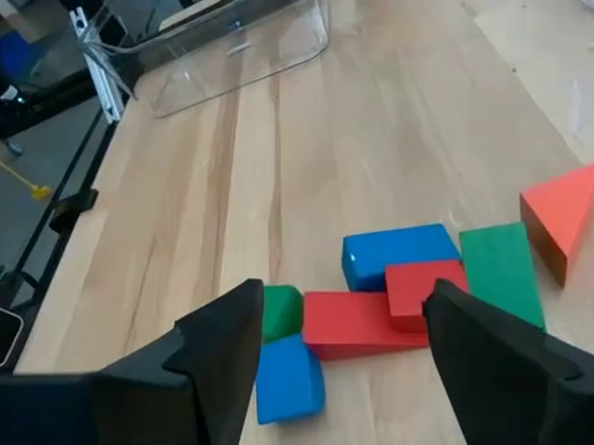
### If the arm must grab whichever item is horizontally nearer the right edge of the image, which does it take, the red wedge @ (563, 216) or the blue block @ (400, 252)?
the red wedge

### Which side of the red wedge @ (563, 216), left or right in the image, would need padding to protect it from a sideways knock against the blue block @ (400, 252)?
left

